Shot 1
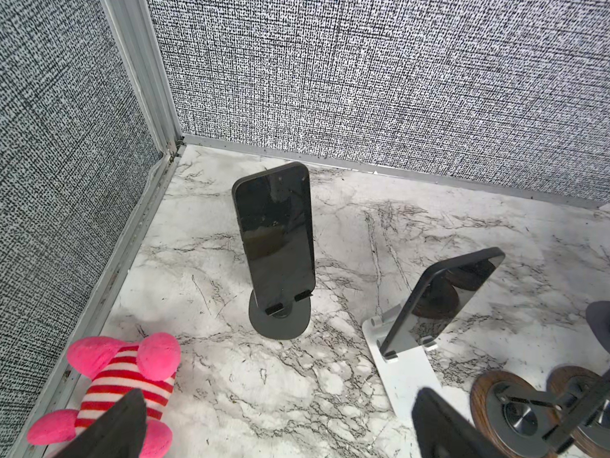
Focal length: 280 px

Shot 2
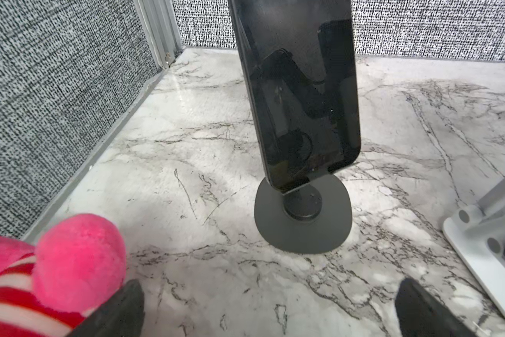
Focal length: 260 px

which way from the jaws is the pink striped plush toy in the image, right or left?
left
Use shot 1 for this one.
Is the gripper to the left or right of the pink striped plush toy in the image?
right
